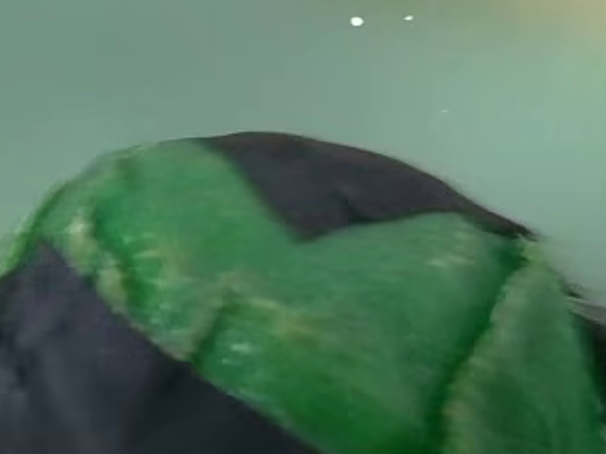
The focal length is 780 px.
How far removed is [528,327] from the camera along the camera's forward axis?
0.227ft

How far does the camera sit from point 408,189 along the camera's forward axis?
78mm

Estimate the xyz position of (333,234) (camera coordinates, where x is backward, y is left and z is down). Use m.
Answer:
(-0.069, -0.003, 0.001)

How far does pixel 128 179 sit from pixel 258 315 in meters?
0.02

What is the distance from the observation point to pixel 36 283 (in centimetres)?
6.5

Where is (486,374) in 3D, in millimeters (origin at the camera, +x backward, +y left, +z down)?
(-64, -15, 12)

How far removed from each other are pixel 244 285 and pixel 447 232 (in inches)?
0.82

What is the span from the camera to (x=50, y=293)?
6.4cm

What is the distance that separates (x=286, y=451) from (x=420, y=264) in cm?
2.1

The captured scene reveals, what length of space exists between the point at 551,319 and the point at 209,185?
3.3 centimetres

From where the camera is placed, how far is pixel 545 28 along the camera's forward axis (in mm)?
157

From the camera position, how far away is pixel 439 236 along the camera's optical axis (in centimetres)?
7.1

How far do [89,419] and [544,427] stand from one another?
3.8 cm

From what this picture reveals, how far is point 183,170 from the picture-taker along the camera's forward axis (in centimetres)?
7.3

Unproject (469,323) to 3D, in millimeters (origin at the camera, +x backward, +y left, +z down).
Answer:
(-66, -14, 8)

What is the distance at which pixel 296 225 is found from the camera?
6.9 centimetres

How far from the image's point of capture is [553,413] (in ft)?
0.22
